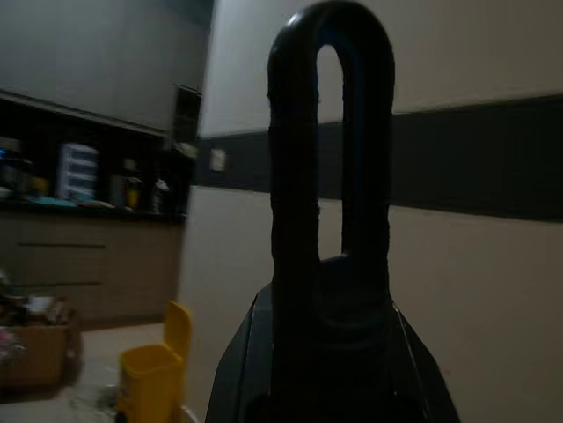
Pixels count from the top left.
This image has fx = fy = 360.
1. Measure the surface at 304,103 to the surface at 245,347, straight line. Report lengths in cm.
About 4.9cm, straight-line.
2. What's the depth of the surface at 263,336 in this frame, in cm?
Maybe 7.3cm.
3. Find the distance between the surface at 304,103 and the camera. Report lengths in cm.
6.2cm or so.
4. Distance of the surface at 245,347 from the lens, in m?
The depth is 0.074m.
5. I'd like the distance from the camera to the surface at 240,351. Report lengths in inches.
The surface at 240,351 sits about 2.9in away.
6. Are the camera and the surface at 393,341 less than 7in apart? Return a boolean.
True
